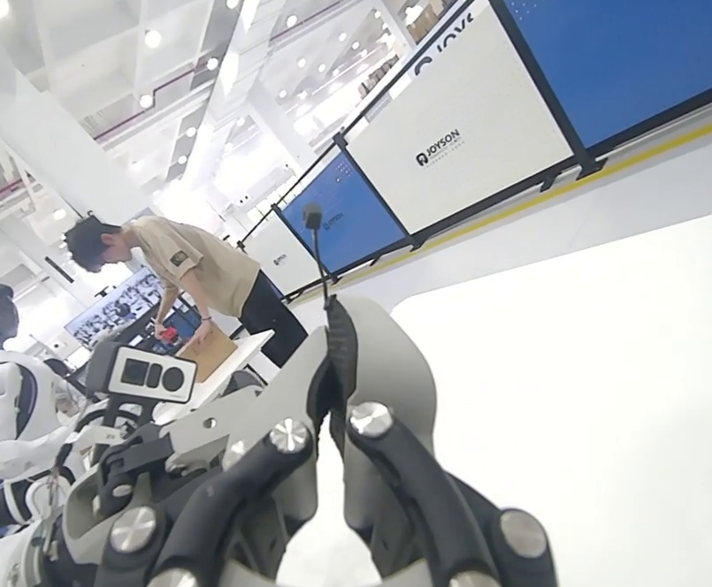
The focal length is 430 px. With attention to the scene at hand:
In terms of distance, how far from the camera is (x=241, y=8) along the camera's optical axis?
5240 millimetres

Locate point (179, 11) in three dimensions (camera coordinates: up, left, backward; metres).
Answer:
(3.087, 1.935, -4.641)

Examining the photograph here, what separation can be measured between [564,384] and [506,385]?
0.185ft

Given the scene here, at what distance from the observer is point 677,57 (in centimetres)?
186.4

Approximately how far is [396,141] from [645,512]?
2.83m

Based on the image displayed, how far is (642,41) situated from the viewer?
1.89 meters

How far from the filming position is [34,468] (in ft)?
3.92

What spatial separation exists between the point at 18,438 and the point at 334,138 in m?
2.62

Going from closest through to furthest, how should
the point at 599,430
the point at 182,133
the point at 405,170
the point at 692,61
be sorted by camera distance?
the point at 599,430
the point at 692,61
the point at 405,170
the point at 182,133

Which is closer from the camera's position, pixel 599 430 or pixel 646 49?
pixel 599 430

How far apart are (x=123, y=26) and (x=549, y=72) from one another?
4.26m

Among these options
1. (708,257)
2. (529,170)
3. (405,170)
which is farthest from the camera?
(405,170)

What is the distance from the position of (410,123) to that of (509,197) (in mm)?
795

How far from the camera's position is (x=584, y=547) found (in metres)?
0.23

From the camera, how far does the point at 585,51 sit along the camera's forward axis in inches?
79.17

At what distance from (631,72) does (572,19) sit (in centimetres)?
36.1

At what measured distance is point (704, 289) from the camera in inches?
12.96

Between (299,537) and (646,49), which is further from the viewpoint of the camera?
(646,49)

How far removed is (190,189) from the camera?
585.8 cm

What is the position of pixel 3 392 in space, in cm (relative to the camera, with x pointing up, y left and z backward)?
(-31.8, 112.7, -118.9)

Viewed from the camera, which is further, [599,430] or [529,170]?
[529,170]

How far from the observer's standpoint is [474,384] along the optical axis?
41.9 cm

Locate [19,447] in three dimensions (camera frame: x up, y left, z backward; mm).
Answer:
(-493, 1068, -1164)
